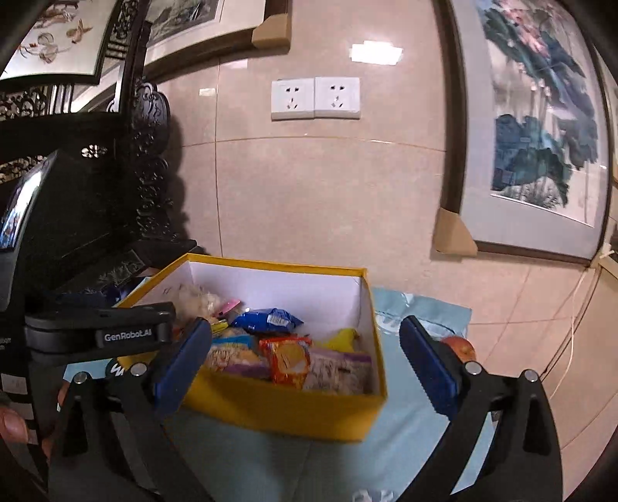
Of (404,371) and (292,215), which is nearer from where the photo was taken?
(404,371)

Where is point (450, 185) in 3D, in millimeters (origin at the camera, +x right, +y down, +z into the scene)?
(267, -124, 370)

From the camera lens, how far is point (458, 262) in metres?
0.449

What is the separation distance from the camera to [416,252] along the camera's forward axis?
18.16 inches

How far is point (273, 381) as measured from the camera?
0.727 ft

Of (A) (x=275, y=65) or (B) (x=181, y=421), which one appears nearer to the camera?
(B) (x=181, y=421)

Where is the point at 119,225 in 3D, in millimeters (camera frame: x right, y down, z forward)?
(-435, -64, 424)

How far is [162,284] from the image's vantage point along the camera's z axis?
0.333 m

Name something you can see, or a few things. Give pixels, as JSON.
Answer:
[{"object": "apple", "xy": [459, 348]}]

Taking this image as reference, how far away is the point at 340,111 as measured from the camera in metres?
0.382

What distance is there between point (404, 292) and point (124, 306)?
0.509 meters

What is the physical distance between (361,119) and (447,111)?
17.9 cm

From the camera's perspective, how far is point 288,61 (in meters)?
0.358

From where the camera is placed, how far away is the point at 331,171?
1.424 ft

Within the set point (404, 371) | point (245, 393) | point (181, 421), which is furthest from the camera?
point (404, 371)

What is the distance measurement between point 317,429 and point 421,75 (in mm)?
576

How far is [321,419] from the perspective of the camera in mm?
180

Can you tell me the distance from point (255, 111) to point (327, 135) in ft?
0.509
